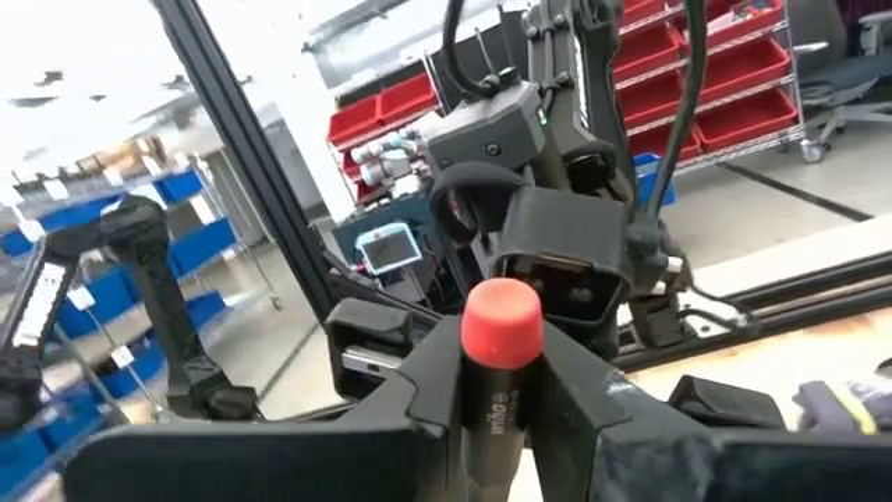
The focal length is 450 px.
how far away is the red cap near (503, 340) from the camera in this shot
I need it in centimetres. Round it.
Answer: 8
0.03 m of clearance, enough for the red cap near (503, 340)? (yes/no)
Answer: Yes
